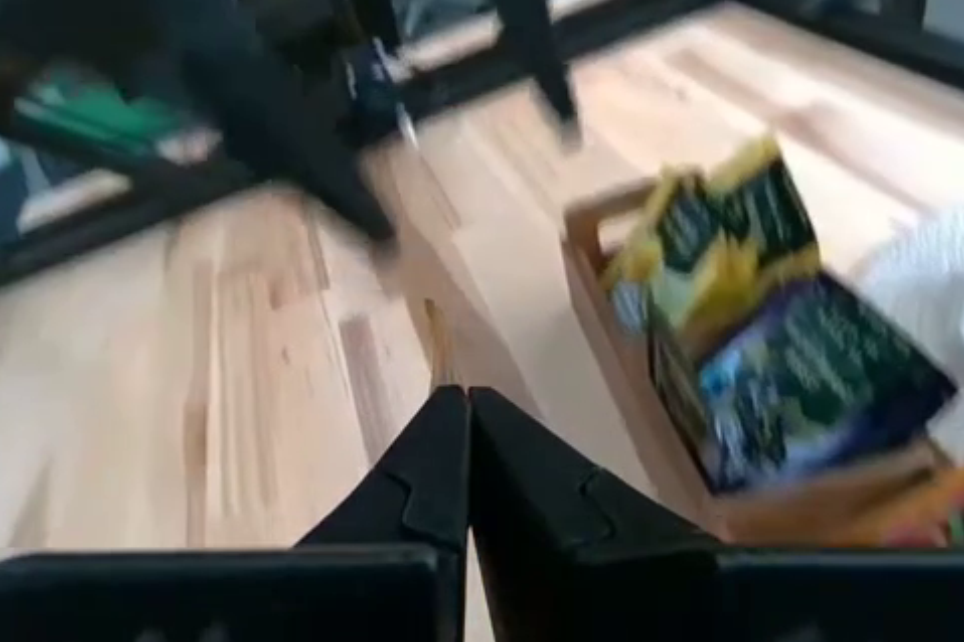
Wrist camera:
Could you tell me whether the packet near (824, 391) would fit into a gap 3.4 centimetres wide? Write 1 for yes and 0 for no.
0

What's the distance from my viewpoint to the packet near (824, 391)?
Roughly 21.4 centimetres.

